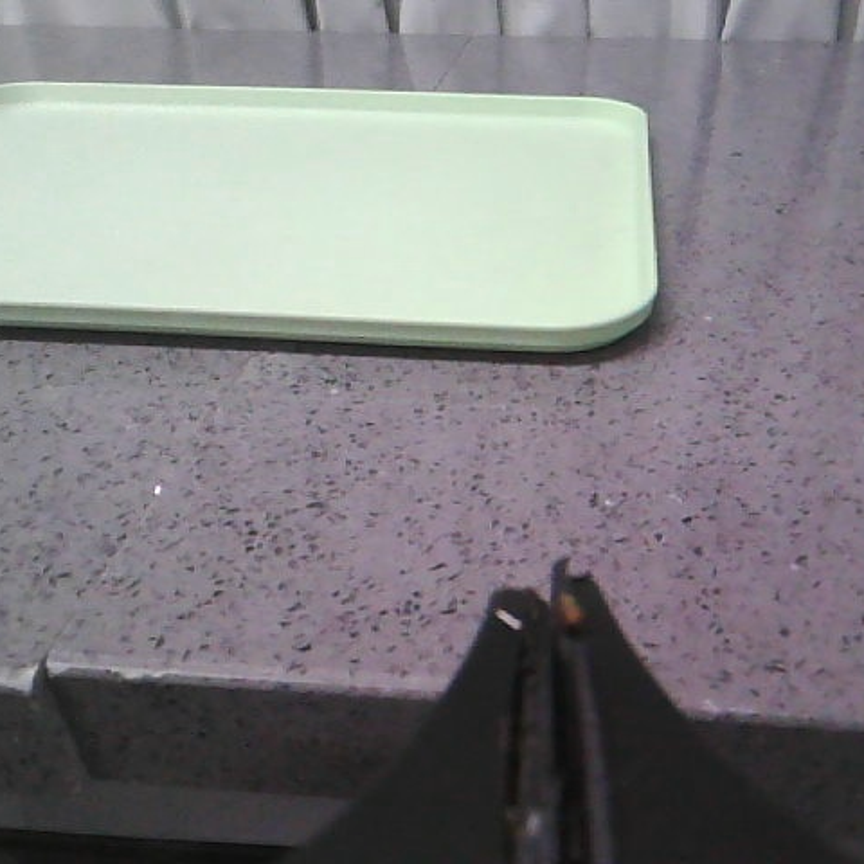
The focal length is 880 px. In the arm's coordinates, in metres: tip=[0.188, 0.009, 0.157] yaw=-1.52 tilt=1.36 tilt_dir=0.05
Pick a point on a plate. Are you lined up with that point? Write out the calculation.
Plate: at (305, 206)
Going straight down, the gripper lands: below the picture
Gap right in the picture ≈ -0.101 m
Gap up in the picture ≈ 0.291 m
Picture right, in the arm's axes = (cos(yaw), sin(yaw)) = (cos(-1.52), sin(-1.52)) = (0.051, -0.999)
Picture up, in the arm's axes = (-sin(yaw), cos(yaw)) = (0.999, 0.051)
Move = gap right × picture right + gap up × picture up = -0.101 × (0.051, -0.999) + 0.291 × (0.999, 0.051) = (0.286, 0.116) m
Target = tip + move = (0.188, 0.009) + (0.286, 0.116) = (0.474, 0.125) m
Distance to move = √(0.286² + 0.116²) = 0.309 m
Lined up (within 0.02 m)? 0.309 ≥ 0.02, so no
